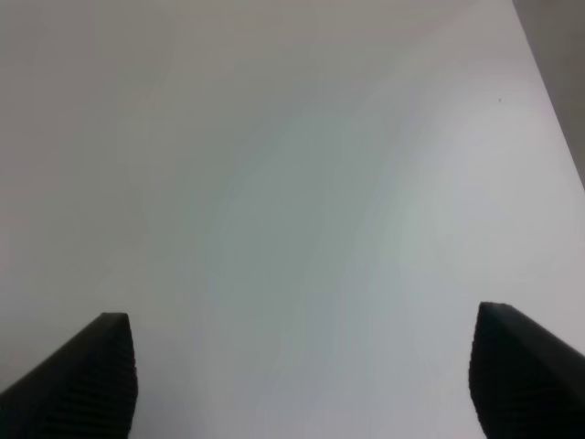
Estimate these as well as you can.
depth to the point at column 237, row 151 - 15.2 inches
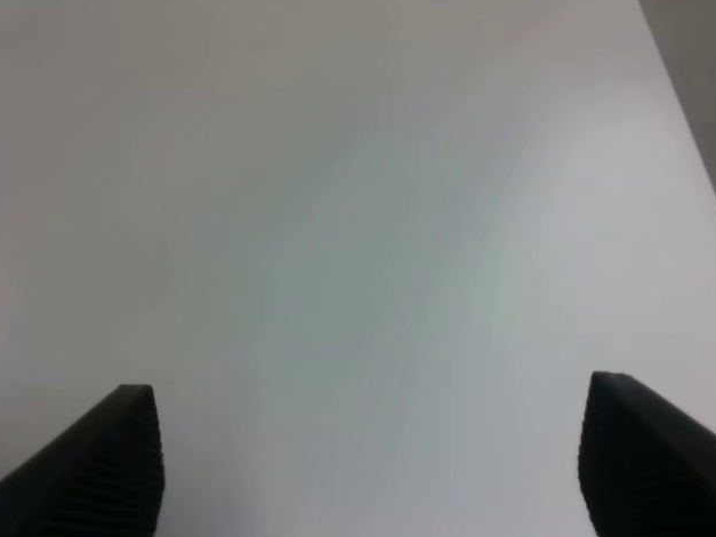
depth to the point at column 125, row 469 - 4.1 inches
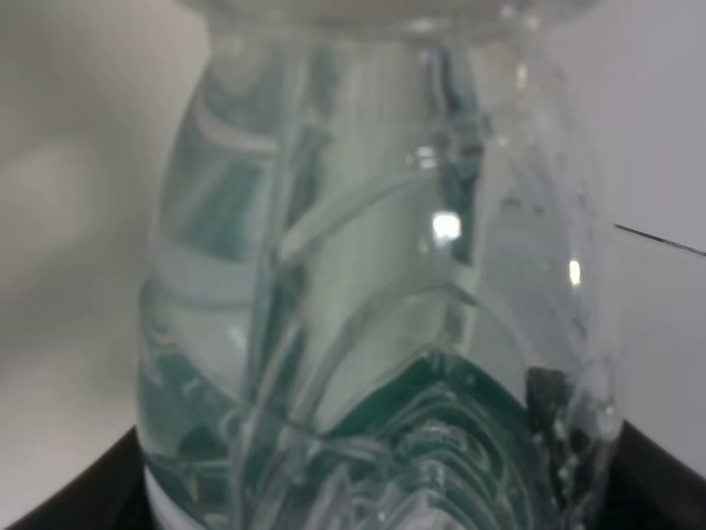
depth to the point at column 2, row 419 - 10.6 inches
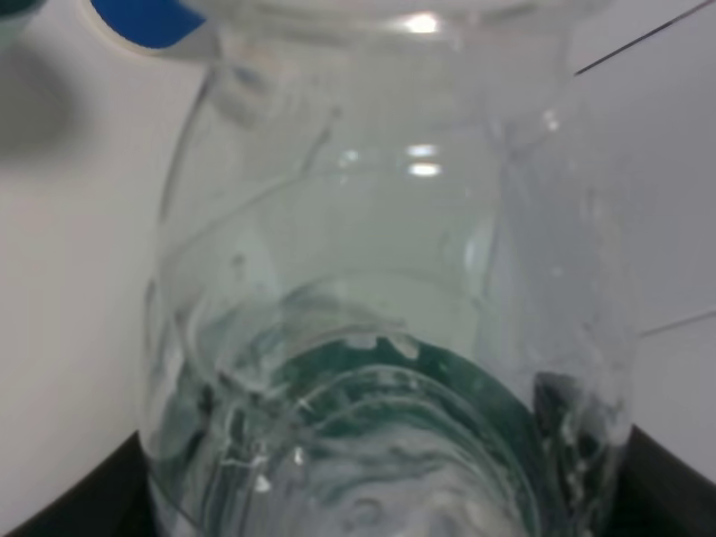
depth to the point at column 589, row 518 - 3.7 inches
